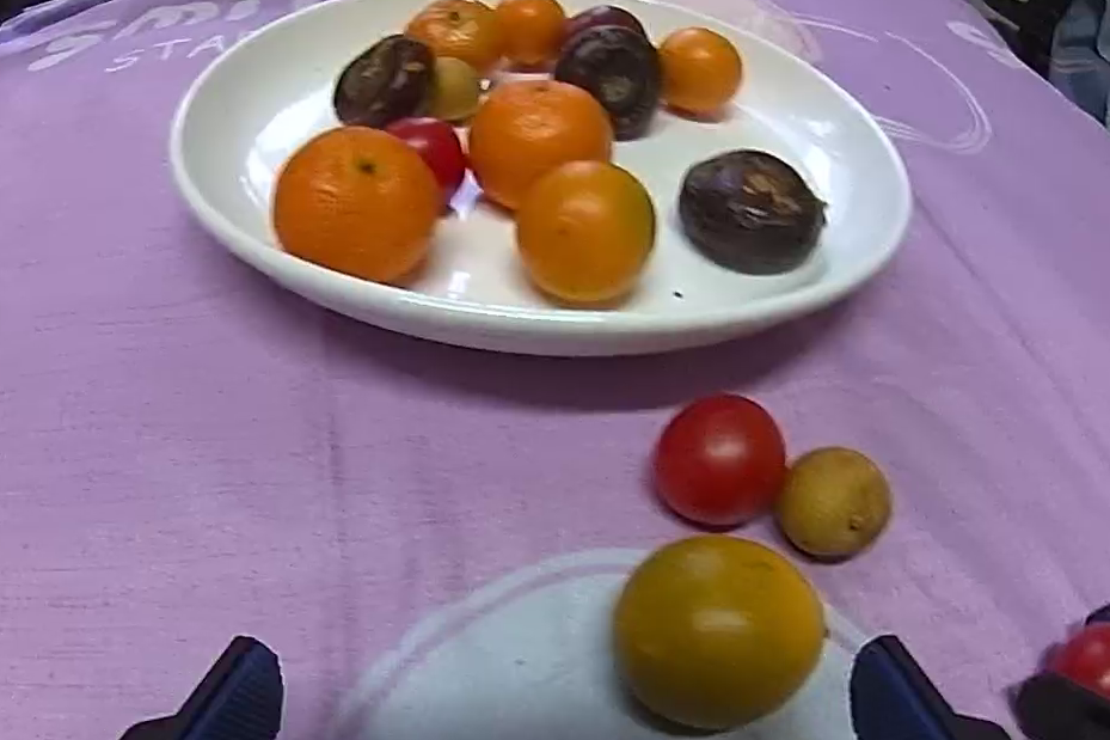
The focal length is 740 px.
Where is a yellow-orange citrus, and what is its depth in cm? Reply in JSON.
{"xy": [719, 631], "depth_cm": 12.3}
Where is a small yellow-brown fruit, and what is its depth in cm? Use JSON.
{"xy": [833, 500], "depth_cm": 15.6}
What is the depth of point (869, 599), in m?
0.164
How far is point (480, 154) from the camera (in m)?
0.207
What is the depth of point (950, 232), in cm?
26.4
